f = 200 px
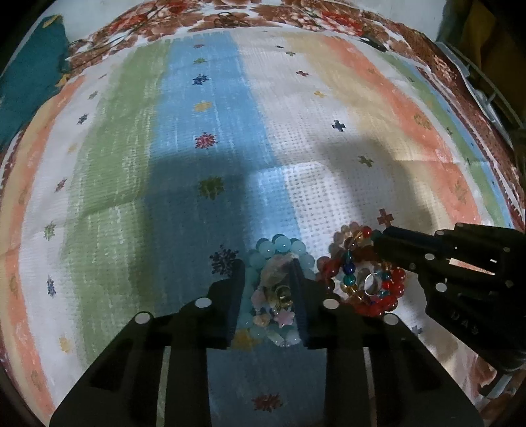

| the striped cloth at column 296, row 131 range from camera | 186 mm |
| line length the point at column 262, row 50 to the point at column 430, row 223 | 350 mm |
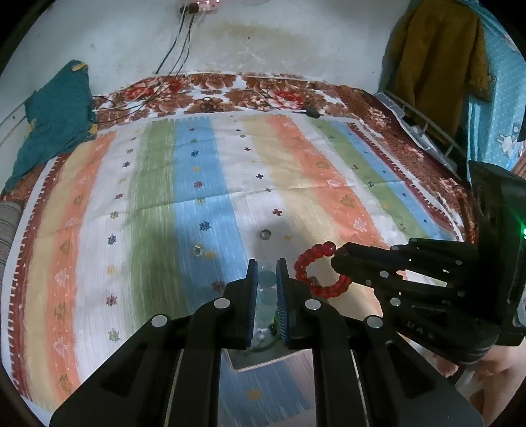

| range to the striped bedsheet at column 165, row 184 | 401 mm |
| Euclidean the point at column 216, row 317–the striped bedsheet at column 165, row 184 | 406 mm |
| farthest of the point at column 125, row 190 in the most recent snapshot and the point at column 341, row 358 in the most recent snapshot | the point at column 125, row 190 in the most recent snapshot |
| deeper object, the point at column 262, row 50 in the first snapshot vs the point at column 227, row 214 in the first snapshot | the point at column 262, row 50 in the first snapshot |
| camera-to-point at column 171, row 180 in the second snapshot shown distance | 413 mm |
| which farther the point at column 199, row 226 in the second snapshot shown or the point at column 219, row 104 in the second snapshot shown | the point at column 219, row 104 in the second snapshot shown |
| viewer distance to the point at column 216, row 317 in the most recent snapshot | 68 mm |
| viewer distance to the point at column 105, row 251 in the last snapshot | 277 mm |
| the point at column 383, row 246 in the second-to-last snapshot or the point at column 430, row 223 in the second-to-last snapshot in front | the point at column 383, row 246 in the second-to-last snapshot |
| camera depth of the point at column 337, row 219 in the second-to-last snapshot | 155 mm |
